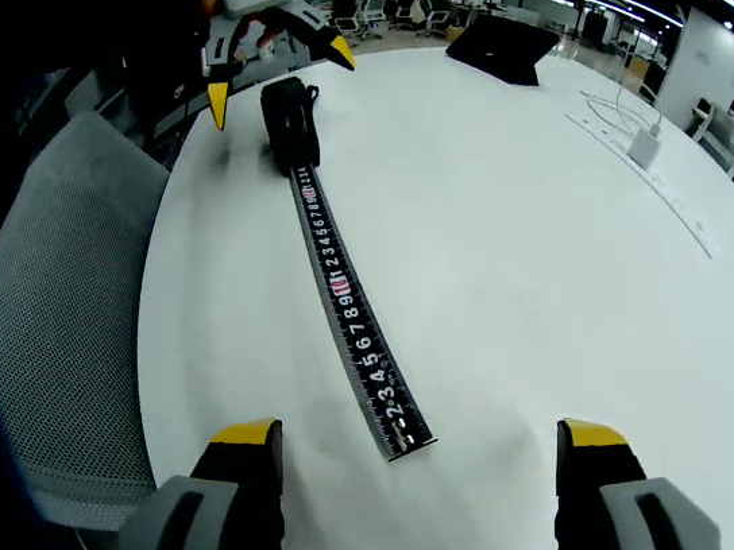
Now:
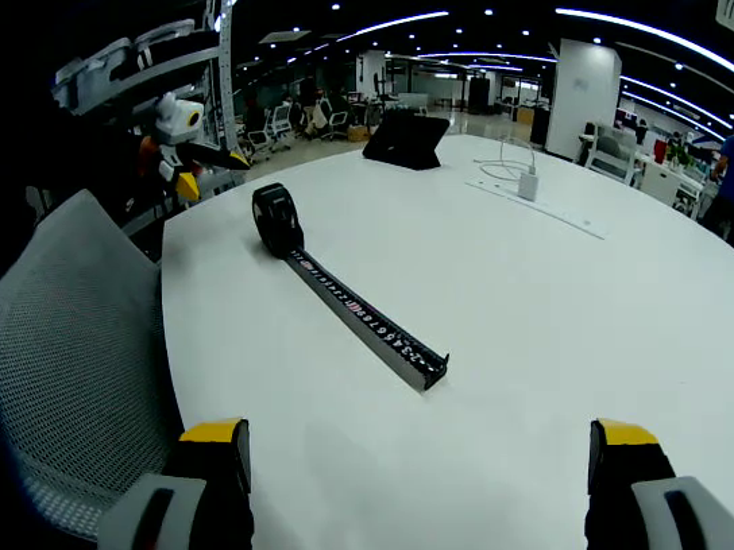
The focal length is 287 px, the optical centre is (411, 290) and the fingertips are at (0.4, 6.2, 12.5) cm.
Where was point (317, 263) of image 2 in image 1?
[322, 192]
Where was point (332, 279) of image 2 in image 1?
[327, 218]
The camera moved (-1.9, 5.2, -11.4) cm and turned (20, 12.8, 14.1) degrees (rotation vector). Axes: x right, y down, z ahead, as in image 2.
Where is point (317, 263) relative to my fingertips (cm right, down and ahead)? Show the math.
Match in image 1: (322, 192)
Lens distortion: small
With the camera's turn undone = (322, 192) rotated by (-20, -12.8, -14.1) degrees = (240, 325)
Parallax in x = 240 − 317 = -77 px
Pixels from centre = 240 − 411 = -171 px
Depth = (focal length × move right − pixels from centre × move ahead) / parallax = (287 × (-1.9) − (-171) × (-11.4)) / (-77) = (-545.3 − 1949.4) / (-77) = -2494.7 / (-77) = 32.4 cm
Right of the camera ≈ -11.0 cm
Down from the camera ≈ -3.2 cm
From the fingertips = (right, down, depth) − fingertips = (-11.0, -3.2, 32.4) − (0.4, 6.2, 12.5) = (-11.4, -9.4, 19.9) cm
Between the fingers? no
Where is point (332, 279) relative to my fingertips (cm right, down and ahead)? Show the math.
Match in image 1: (327, 218)
Lens distortion: small
With the camera's turn undone = (327, 218) rotated by (-20, -12.8, -14.1) degrees = (249, 350)
Parallax in x = 249 − 332 = -83 px
Pixels from centre = 249 − 411 = -162 px
Depth = (focal length × move right − pixels from centre × move ahead) / parallax = (287 × (-1.9) − (-162) × (-11.4)) / (-83) = (-545.3 − 1846.8) / (-83) = -2392.1 / (-83) = 28.8 cm
Right of the camera = (x − centre x) × depth / focal length = (332 − 411) × 28.8 / 287 = -7.9 cm
Down from the camera = (y − centre y) × depth / focal length = (279 − 290) × 28.8 / 287 = -1.1 cm
From the fingertips = (right, down, depth) − fingertips = (-7.9, -1.1, 28.8) − (0.4, 6.2, 12.5) = (-8.3, -7.3, 16.3) cm
Between the fingers? no
